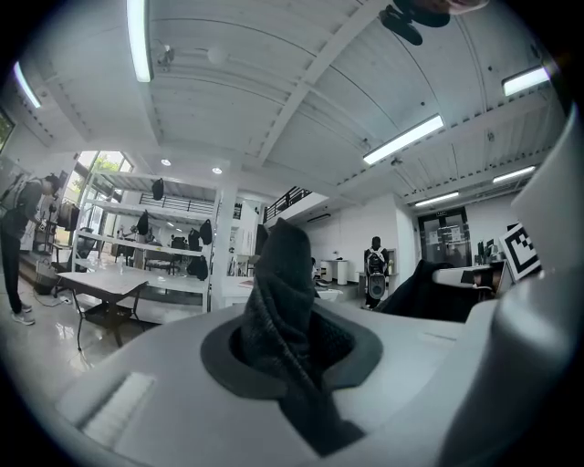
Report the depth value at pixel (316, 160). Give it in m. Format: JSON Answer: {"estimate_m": 2.47}
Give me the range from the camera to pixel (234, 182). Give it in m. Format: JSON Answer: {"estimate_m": 2.15}
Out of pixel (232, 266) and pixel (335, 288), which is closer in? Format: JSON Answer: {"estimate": "pixel (335, 288)"}
